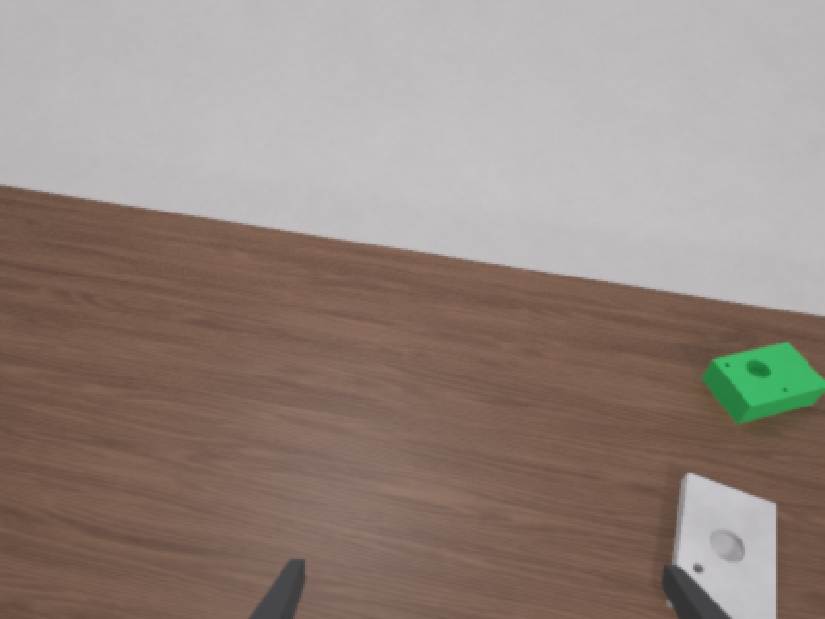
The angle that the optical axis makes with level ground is 45 degrees.
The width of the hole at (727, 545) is 1.0 inches.
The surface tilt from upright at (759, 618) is 90 degrees.
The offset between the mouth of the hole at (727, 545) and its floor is 0.3 inches.
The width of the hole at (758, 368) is 0.8 inches.
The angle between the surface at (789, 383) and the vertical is 89 degrees.
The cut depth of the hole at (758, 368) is 0.5 inches.
